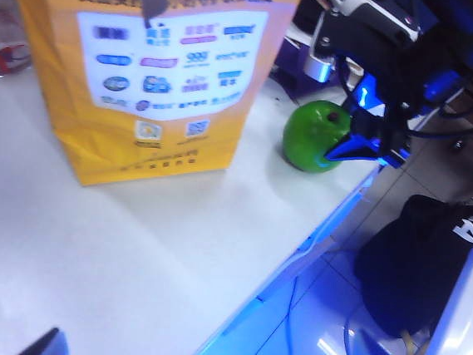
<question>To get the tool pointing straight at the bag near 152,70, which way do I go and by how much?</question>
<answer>5.2 cm to the left, 2.4 cm up</answer>
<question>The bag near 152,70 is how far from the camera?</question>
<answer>Roughly 24.6 cm</answer>
